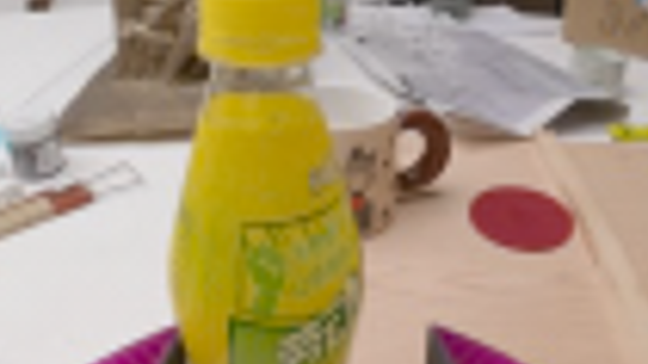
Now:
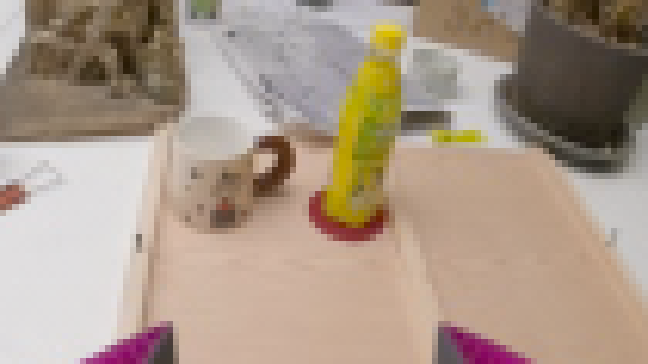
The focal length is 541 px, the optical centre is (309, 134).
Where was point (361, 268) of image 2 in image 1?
[548, 285]
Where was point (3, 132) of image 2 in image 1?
[77, 131]
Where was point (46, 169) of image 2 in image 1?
[124, 169]
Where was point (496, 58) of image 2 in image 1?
out of view
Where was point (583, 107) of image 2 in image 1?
out of view
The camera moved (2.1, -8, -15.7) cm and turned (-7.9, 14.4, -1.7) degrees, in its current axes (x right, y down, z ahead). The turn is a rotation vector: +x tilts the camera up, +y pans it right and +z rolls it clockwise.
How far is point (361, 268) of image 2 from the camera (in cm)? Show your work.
In image 1: (548, 285)
Lens distortion: too large to triangulate
Depth by eye ~ 54.9 cm
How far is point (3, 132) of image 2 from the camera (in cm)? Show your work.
In image 1: (77, 131)
Lens distortion: too large to triangulate
Depth by eye ~ 61.7 cm
